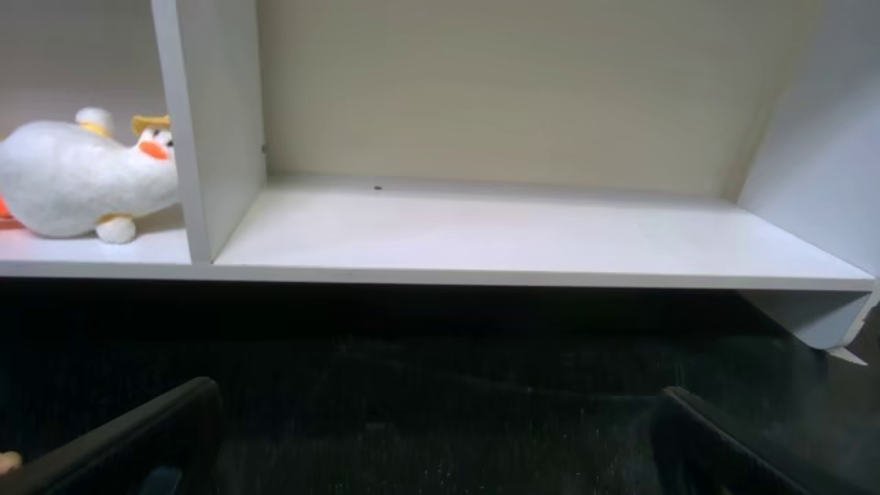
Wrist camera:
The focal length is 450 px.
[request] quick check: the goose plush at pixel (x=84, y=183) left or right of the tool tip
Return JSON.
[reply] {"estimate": "left"}
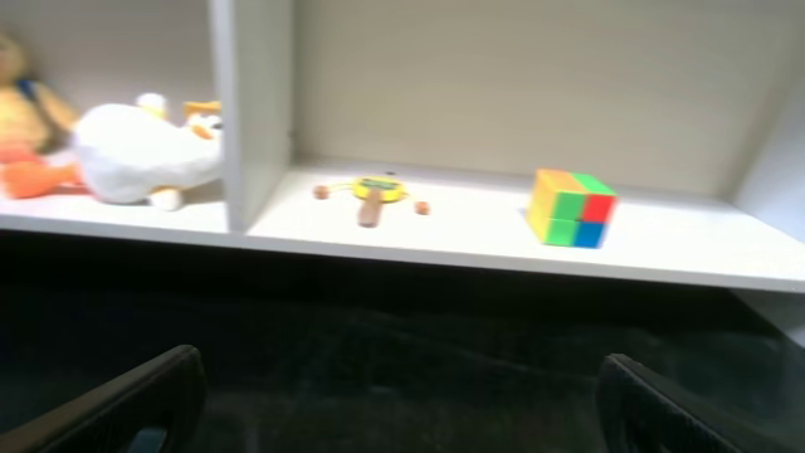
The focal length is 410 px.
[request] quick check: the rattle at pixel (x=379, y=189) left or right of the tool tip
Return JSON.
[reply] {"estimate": "left"}
